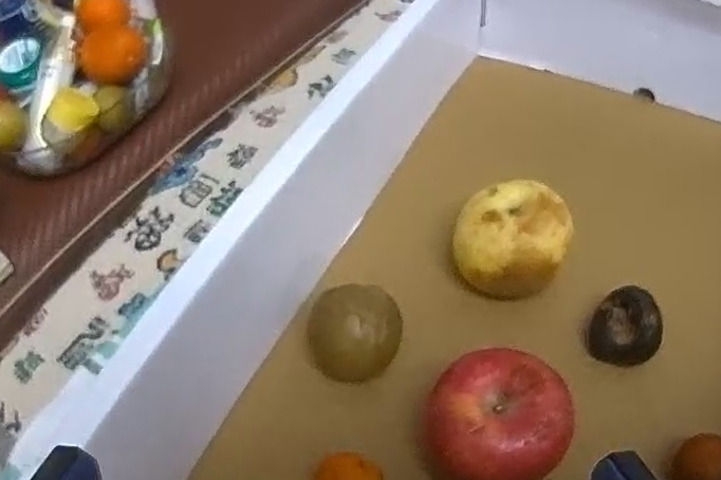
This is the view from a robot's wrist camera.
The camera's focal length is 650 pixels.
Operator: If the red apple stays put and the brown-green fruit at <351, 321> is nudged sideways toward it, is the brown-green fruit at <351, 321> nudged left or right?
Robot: right
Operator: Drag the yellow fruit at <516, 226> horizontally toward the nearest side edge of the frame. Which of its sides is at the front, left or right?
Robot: right
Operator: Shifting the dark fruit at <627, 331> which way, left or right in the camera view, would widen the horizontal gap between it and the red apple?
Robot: right
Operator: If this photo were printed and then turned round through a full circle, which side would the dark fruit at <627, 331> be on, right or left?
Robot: right
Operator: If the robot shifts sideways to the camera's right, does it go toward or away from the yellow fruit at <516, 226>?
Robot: toward
